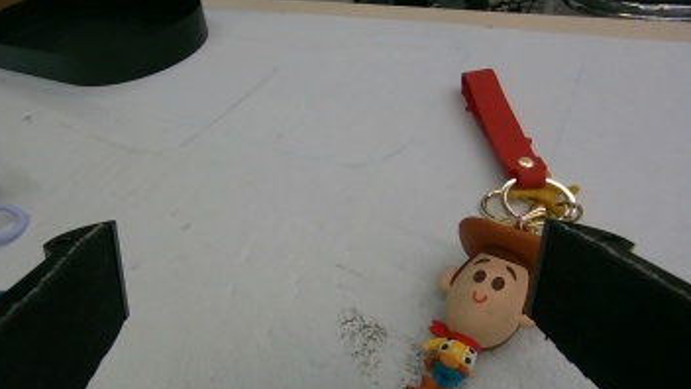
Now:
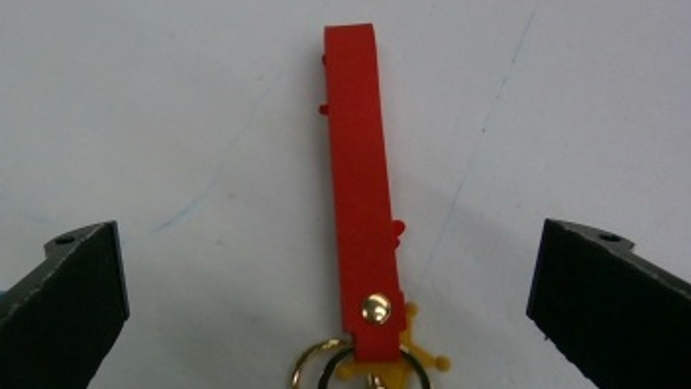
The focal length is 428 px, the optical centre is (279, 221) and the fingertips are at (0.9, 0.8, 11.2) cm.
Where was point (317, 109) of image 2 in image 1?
[462, 110]
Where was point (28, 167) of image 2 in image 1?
[303, 142]
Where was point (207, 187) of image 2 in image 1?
[407, 142]
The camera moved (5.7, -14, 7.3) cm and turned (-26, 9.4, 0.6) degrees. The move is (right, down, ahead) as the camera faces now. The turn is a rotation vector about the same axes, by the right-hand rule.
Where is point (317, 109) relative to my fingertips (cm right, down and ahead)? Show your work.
Same point in image 1: (462, 110)
Lens distortion: small
Without the rotation = (462, 110) rotated by (26, -9.4, -0.6) degrees = (416, -130)
Parallax in y = -130 - 109 = -239 px
Pixels from centre = -130 - 221 = -351 px
Depth = (focal length * move down - pixels from centre * move ahead) / parallax = (428 * (-14) - (-351) * 7.3) / (-239) = (-5992 - (-2562.3)) / (-239) = -3429.7 / (-239) = 14.4 cm
Right of the camera = (x - centre x) * depth / focal length = (317 - 279) * 14.4 / 428 = 1.3 cm
Down from the camera = (y - centre y) * depth / focal length = (109 - 221) * 14.4 / 428 = -3.8 cm
Offset = (right, down, depth) - fingertips = (1.3, -3.8, 14.4) - (0.9, 0.8, 11.2) = (0.4, -4.6, 3.2) cm
Between the fingers? no
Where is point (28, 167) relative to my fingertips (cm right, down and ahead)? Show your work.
Same point in image 1: (303, 142)
Lens distortion: small
Without the rotation = (303, 142) rotated by (26, -9.4, -0.6) degrees = (226, -97)
Parallax in y = -97 - 167 = -264 px
Pixels from centre = -97 - 221 = -318 px
Depth = (focal length * move down - pixels from centre * move ahead) / parallax = (428 * (-14) - (-318) * 7.3) / (-264) = (-5992 - (-2321.4)) / (-264) = -3670.6 / (-264) = 13.9 cm
Right of the camera = (x - centre x) * depth / focal length = (28 - 279) * 13.9 / 428 = -8.2 cm
Down from the camera = (y - centre y) * depth / focal length = (167 - 221) * 13.9 / 428 = -1.8 cm
Offset = (right, down, depth) - fingertips = (-8.2, -1.8, 13.9) - (0.9, 0.8, 11.2) = (-9.1, -2.6, 2.7) cm
Between the fingers? no
